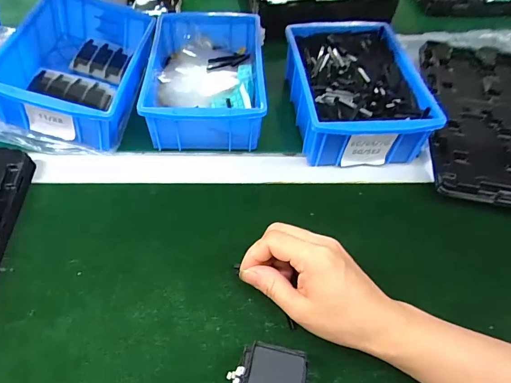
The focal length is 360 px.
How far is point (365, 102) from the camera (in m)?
0.403
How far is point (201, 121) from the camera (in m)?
0.421
